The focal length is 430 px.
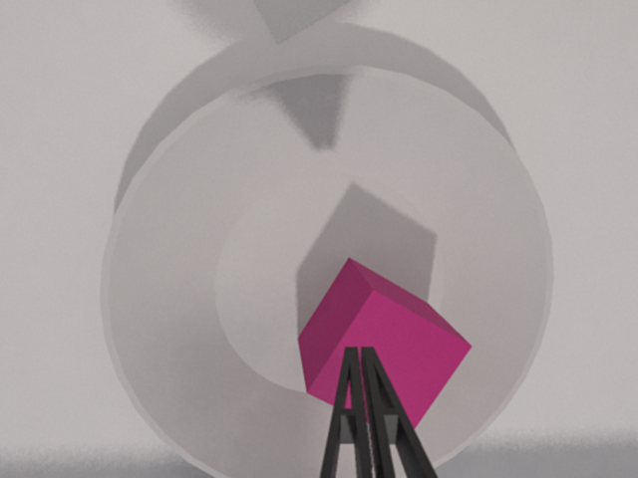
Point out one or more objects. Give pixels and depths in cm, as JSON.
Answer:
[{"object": "plate", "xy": [282, 237], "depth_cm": 18.3}, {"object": "block", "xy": [386, 327], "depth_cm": 14.9}]

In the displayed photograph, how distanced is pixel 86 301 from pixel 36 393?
0.049 meters

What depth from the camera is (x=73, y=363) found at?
18.8cm

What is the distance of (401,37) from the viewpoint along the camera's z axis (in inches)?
6.90

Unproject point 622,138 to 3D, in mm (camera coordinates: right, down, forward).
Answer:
(140, -46, 197)

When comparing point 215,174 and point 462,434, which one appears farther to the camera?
point 462,434

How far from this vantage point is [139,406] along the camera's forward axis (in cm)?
17.0

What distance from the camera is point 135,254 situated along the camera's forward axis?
16.1cm

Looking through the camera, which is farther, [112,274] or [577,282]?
[577,282]

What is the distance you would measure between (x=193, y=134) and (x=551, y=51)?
0.510 feet

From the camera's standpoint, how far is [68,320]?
18.3cm

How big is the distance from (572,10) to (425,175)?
0.095 meters

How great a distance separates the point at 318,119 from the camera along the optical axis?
0.538ft

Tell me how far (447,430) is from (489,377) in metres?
0.031

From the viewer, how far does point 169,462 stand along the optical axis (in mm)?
204

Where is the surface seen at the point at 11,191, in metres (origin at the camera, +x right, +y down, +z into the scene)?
(-0.123, -0.019, 0.170)

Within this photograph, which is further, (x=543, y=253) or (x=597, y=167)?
(x=597, y=167)

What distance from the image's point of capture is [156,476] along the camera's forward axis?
205 mm
